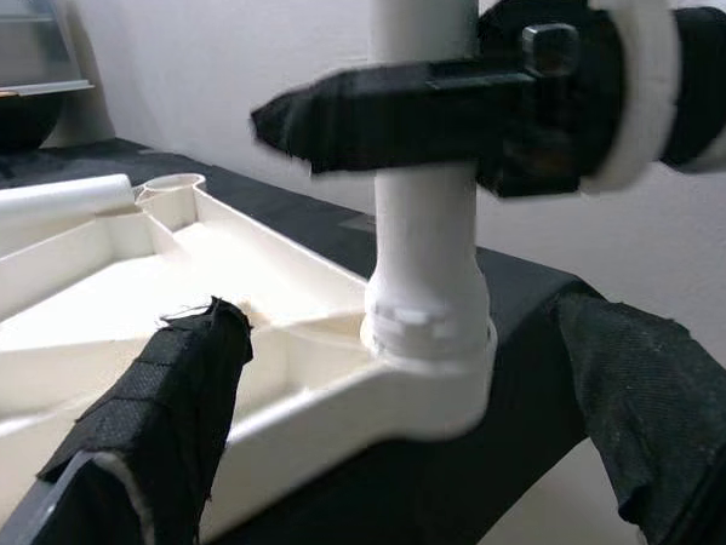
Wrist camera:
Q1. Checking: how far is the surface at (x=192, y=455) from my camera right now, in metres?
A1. That's 0.074 m.

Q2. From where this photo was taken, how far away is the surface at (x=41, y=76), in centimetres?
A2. Close to 81.7 cm.

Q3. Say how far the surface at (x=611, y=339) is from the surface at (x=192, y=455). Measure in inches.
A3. I'd say 2.7 in.

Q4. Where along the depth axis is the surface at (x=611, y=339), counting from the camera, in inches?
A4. I'd estimate 3.1 in.

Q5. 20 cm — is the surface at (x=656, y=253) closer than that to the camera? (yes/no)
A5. No.

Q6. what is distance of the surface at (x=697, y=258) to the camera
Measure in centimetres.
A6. Around 33.9 cm.

